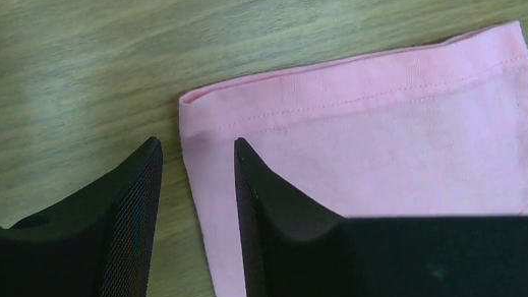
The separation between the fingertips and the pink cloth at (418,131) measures 11 cm.
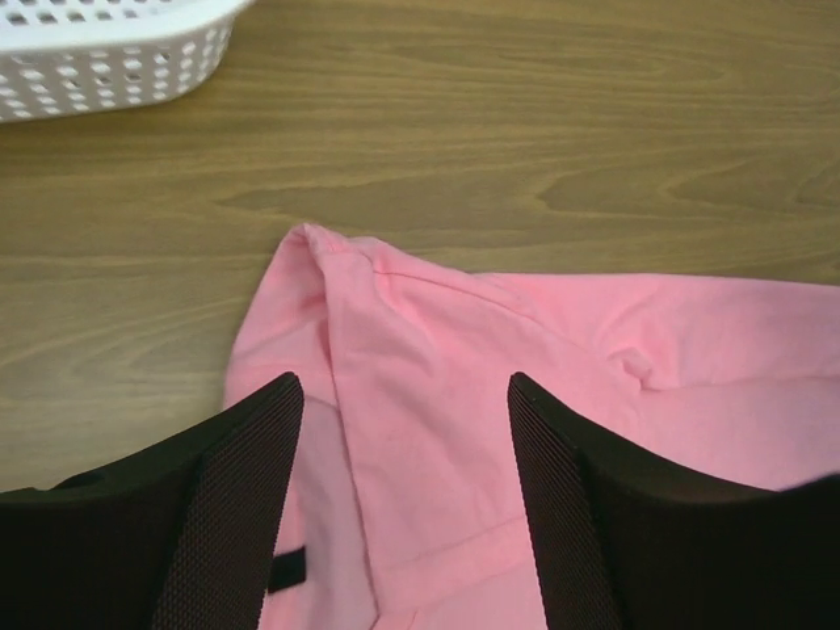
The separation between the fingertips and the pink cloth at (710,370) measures 29 cm.
